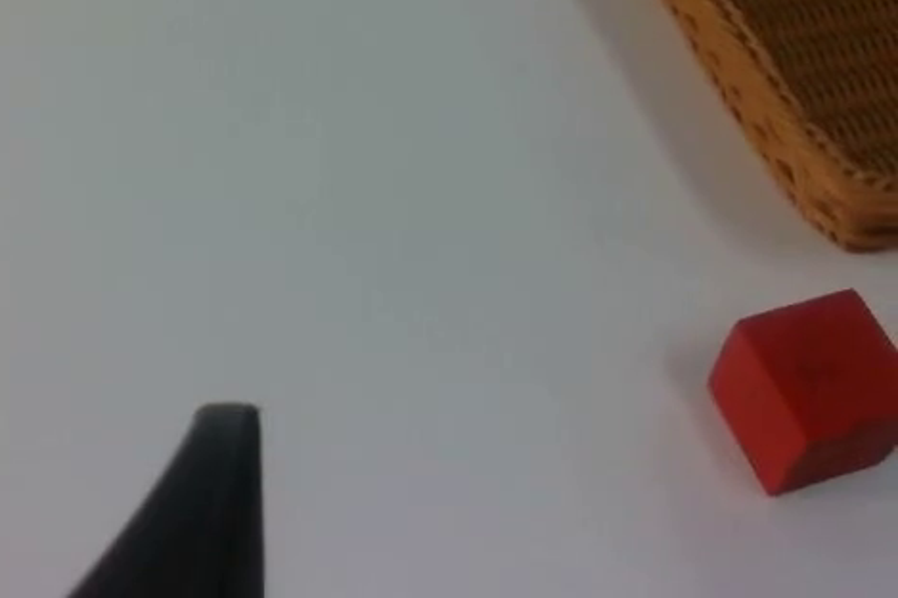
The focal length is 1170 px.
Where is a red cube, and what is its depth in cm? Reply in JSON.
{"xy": [808, 390], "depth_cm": 40.9}
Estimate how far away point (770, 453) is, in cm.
42.4
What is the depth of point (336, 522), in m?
0.43
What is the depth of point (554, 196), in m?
0.53
